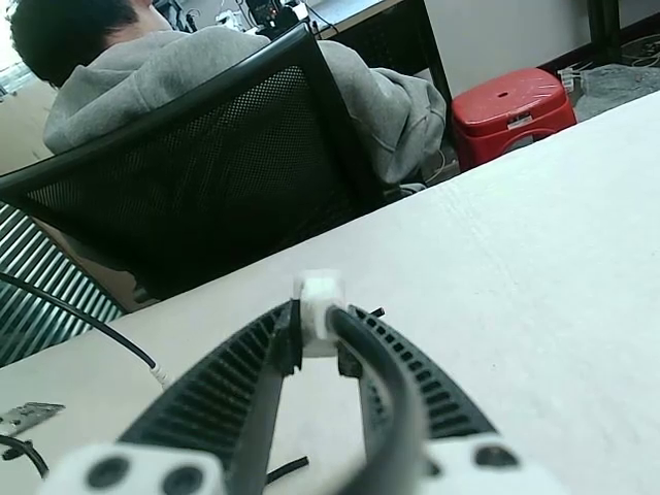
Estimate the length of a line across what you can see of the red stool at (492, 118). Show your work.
Real size ≈ 22.8 cm
Edges: (454, 135), (564, 88)
Size in the image = √((564 - 454)² + (135 - 88)²) = 120 px
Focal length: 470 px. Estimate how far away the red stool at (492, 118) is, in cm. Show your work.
Distance = focal length × real size / size in the image = 470 × 22.8 / 120 = 89.3 cm
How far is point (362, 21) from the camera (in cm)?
115.8
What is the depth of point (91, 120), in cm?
48.9
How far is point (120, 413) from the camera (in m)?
0.417
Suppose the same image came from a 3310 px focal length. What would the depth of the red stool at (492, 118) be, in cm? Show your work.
Distance = focal length × real size / size in the image = 3310 × 22.8 / 120 = 628.9 cm
